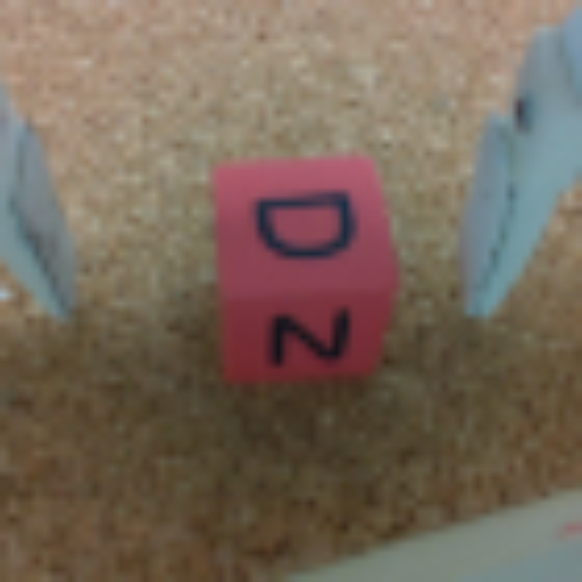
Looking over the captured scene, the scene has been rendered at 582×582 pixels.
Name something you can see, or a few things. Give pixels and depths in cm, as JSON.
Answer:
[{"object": "pink cube", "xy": [311, 278], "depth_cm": 16.5}]

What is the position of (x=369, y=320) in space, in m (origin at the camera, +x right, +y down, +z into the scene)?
(0.016, 0.006, 0.174)

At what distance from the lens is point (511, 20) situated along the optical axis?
0.261 metres

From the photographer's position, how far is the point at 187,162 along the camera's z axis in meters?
0.224

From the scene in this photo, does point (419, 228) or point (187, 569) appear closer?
point (187, 569)

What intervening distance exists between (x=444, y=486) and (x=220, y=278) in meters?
0.063

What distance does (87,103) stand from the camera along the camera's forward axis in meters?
0.234

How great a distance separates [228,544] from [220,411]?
0.092 ft

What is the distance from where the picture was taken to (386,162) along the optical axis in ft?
0.745

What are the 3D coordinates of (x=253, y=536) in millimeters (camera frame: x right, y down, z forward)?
(-7, 48, 173)

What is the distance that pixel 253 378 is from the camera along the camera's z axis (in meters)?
0.188

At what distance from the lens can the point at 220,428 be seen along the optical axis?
0.185 meters

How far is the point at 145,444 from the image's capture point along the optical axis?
182 mm

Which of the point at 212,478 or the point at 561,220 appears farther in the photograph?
the point at 561,220

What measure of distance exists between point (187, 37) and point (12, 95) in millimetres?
51

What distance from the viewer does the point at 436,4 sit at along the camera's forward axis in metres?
0.263
